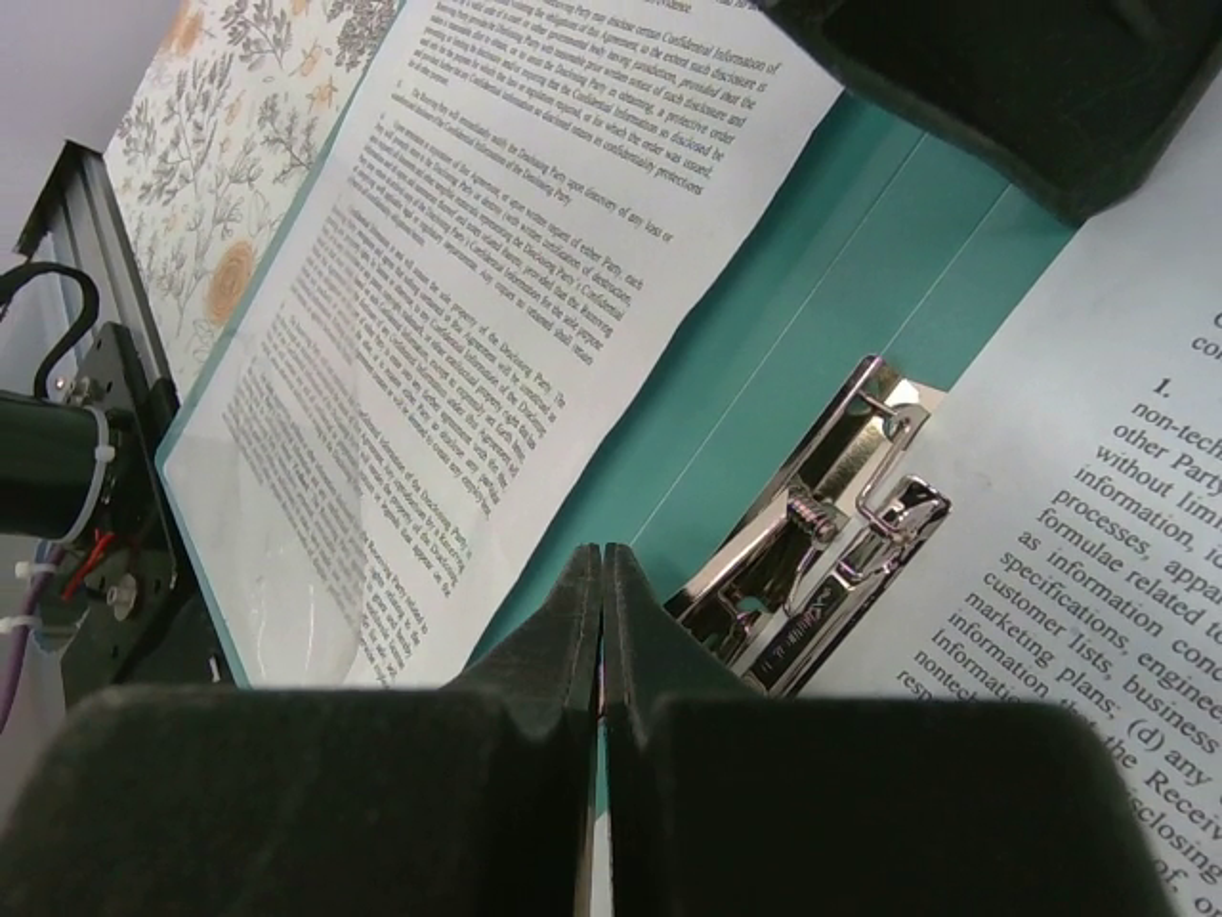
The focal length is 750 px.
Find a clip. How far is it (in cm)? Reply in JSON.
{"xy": [816, 549], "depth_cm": 14.3}
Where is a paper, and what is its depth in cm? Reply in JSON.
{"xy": [548, 170], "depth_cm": 21.8}
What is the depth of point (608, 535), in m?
0.176
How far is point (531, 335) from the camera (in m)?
0.208
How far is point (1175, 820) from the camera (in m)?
0.104
